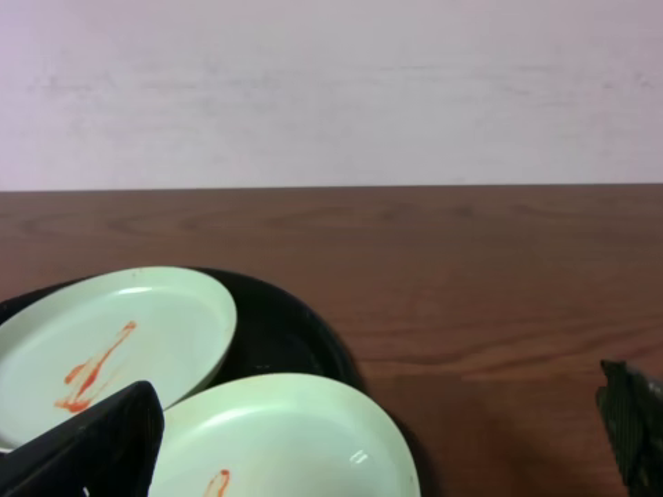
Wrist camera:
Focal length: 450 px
### How far is the surface at (127, 398) away from the surface at (438, 73)?
It's about 531 mm.

### which of the surface at (120, 425) and the surface at (159, 148) does the camera see from farther away
My answer is the surface at (159, 148).

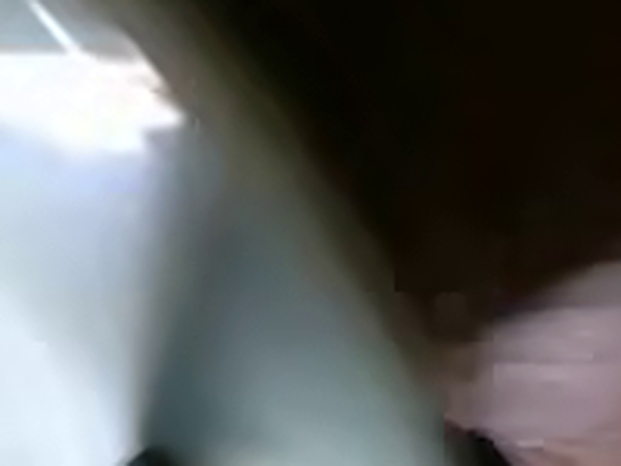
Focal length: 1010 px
### How far is the surface at (603, 181) away from the surface at (510, 215)?
It's about 9 mm.

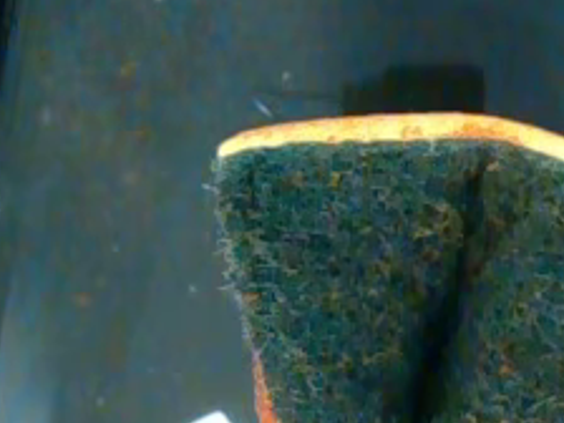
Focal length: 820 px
### How far is the surface at (142, 331) away from the surface at (472, 54)?
It's about 90 mm.

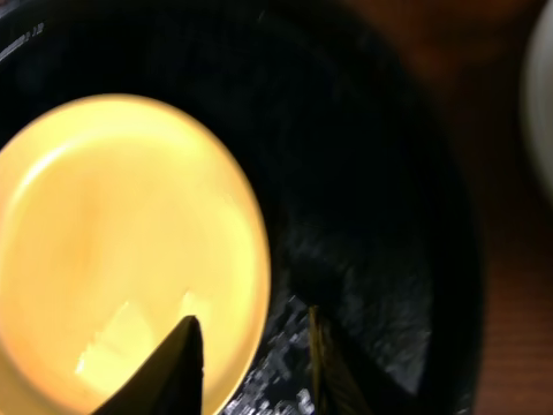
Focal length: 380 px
### How far is the surface at (188, 283) away from the surface at (156, 384)?
It's about 137 mm.

